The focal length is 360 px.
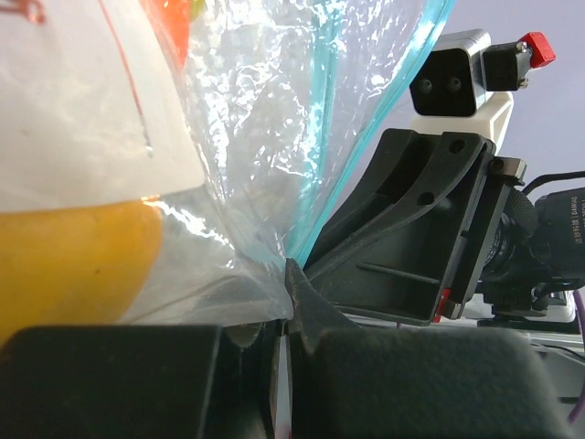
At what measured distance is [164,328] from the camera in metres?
0.034

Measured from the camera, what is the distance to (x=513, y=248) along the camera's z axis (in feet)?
0.769

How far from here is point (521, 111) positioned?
0.605m

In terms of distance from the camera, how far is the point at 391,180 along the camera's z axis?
0.650 feet

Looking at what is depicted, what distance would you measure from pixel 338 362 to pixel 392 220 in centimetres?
14.0

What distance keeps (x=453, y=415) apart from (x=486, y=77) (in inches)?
8.80

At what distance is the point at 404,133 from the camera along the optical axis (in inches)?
8.26

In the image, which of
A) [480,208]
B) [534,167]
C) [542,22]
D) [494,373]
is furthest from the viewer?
[534,167]

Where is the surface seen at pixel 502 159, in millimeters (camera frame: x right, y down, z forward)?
(113, -33, 185)

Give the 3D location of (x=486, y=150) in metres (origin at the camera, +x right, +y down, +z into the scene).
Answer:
(0.103, -0.037, 0.182)

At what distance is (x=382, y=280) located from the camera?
0.177 metres

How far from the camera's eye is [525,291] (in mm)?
263

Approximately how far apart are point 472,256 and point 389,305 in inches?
2.08

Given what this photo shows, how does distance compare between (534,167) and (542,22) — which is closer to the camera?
(542,22)

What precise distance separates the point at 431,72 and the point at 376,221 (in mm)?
105

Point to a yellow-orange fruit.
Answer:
[74, 261]

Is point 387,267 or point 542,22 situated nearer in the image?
point 387,267

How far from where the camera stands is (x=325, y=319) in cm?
8.4
